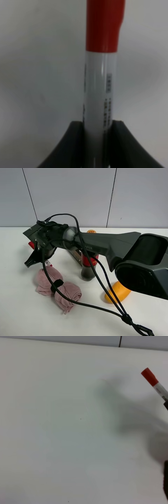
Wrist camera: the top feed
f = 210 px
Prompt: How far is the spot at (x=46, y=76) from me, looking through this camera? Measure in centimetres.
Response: 18.3

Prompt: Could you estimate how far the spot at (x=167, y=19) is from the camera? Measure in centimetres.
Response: 19.3

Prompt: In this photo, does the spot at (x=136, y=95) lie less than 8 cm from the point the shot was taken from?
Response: no

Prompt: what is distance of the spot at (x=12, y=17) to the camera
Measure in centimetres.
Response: 18.7

